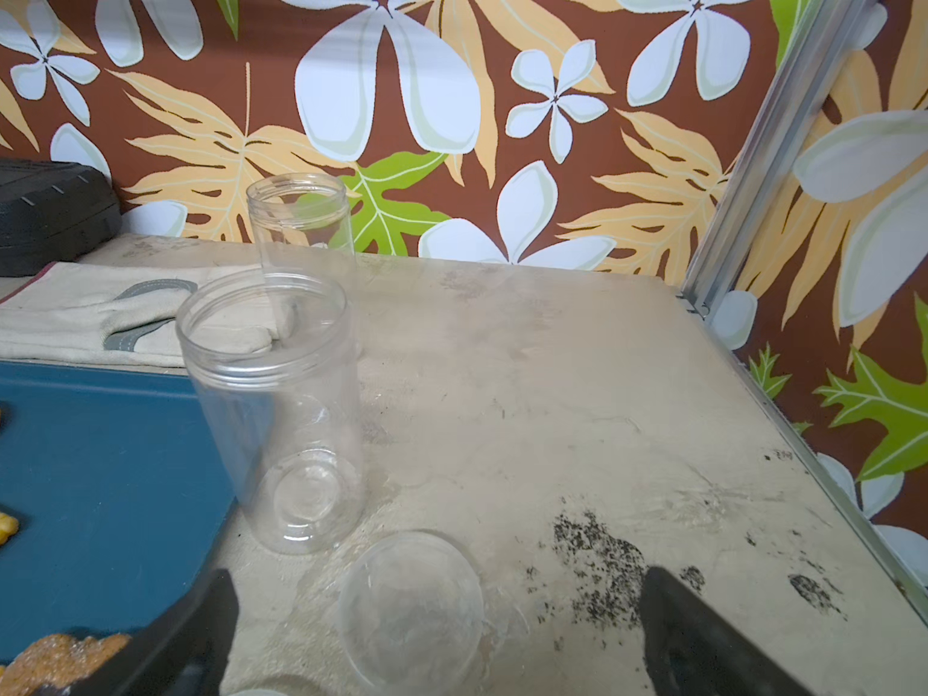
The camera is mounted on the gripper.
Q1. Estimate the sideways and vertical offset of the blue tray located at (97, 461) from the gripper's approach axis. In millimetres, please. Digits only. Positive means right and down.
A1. (-198, 66)

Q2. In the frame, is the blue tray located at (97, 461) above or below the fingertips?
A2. above

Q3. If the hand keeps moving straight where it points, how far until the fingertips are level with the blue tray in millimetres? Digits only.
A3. 122

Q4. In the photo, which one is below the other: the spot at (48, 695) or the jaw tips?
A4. the spot at (48, 695)

